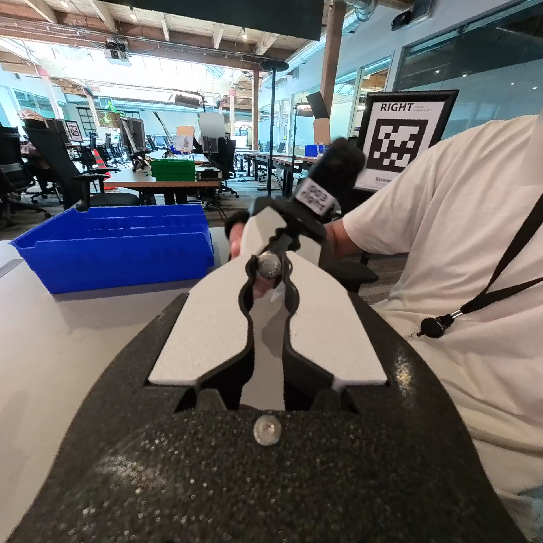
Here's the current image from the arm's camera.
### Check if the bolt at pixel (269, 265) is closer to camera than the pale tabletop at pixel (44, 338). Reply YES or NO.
YES

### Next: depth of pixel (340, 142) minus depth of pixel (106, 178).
-1.536 metres

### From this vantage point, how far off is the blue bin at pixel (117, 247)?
0.380 metres

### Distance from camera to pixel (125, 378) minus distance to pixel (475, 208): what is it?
-0.278 metres

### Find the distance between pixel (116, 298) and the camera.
0.398 metres

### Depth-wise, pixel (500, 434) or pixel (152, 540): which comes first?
pixel (152, 540)

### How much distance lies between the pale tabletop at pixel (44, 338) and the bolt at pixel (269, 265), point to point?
0.376 metres

